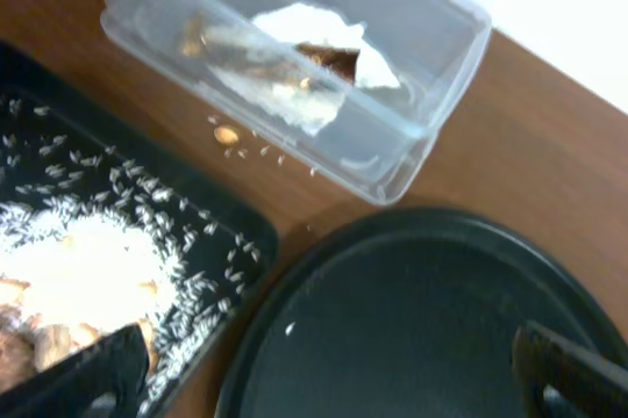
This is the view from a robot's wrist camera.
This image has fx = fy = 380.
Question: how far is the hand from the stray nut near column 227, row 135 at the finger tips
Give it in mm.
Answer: Something like 279 millimetres.

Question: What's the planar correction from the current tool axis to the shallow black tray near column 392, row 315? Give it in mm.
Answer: Move the gripper 50 millimetres right and 143 millimetres down.

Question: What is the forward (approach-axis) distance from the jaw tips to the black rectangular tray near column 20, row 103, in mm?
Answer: Around 231 millimetres forward.

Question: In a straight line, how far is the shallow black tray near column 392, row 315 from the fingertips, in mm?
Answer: About 228 millimetres straight-line.

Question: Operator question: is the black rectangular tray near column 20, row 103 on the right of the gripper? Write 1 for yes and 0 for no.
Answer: 0

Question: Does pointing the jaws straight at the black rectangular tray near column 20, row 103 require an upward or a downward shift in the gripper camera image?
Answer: Up from the camera's view.

